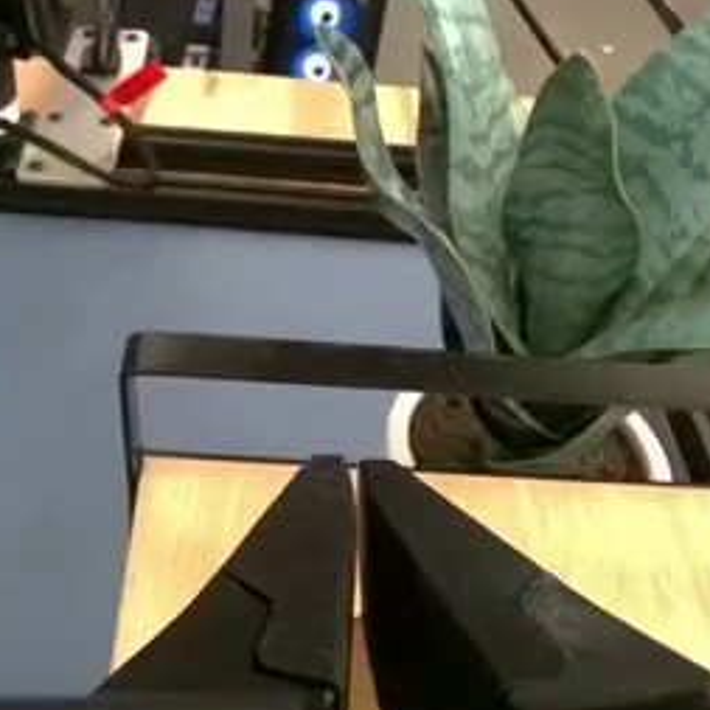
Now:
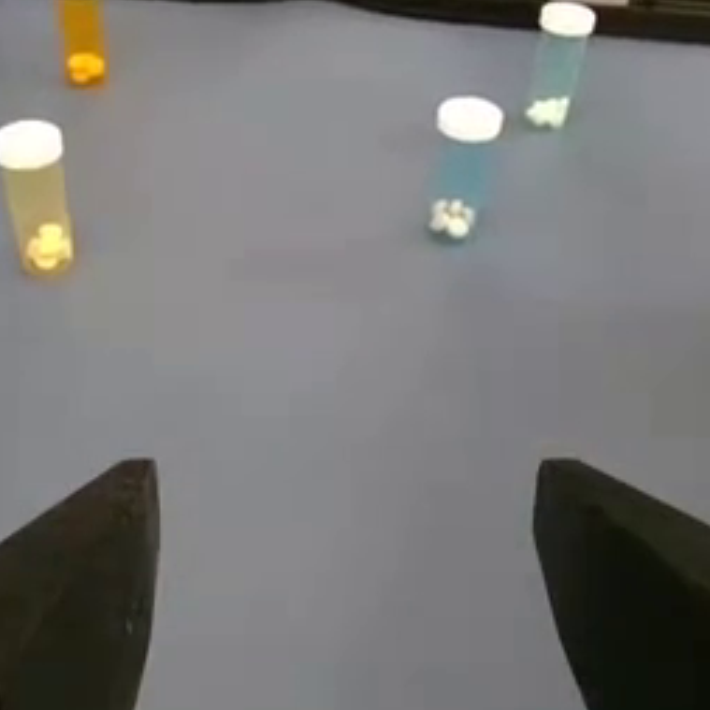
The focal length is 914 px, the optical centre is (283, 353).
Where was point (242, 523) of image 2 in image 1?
out of view
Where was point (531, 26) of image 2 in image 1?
[9, 209]
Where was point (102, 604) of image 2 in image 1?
on the gripper
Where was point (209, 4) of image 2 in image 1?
out of view
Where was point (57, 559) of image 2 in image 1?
on the gripper
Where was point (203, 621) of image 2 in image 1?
out of view
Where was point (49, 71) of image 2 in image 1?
out of view
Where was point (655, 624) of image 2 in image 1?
on the gripper
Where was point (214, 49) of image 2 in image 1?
out of view
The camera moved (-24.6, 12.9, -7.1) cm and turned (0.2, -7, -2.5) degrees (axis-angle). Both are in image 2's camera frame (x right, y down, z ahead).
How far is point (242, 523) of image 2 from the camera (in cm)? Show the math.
Match in image 1: out of view, so can't triangulate
Depth ≈ 30.2 cm
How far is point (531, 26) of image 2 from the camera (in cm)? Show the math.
Match in image 1: (9, 209)
Lens distortion: small
With the camera's turn undone = (9, 209) rotated by (-0.2, 7, 2.5) degrees = (133, 207)
Shift in x = 133 − 531 = -398 px
Pixels from centre = 133 − 283 = -150 px
Depth = (focal length × move right − pixels from centre × move ahead) / shift = (914 × (-24.6) − (-150) × (-7.1)) / (-398) = (-22484.4 − 1065) / (-398) = -23549.4 / (-398) = 59.2 cm
